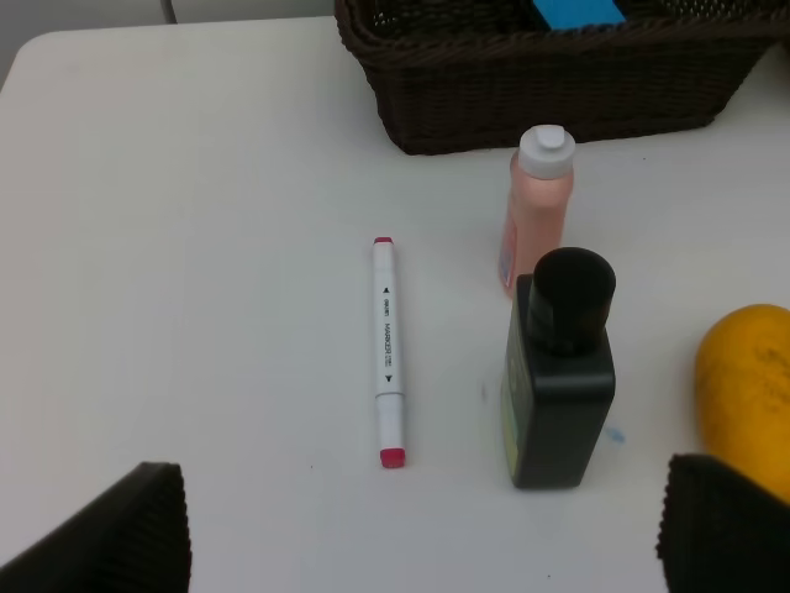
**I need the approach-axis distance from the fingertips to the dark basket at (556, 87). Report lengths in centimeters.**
39.4 centimeters

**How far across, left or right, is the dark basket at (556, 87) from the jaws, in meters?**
0.098 meters right

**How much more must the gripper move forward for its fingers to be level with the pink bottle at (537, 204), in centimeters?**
27.3 centimeters

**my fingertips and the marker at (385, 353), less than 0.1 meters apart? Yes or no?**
no

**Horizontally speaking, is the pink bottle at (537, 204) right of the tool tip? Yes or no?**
yes

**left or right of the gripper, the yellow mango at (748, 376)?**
right

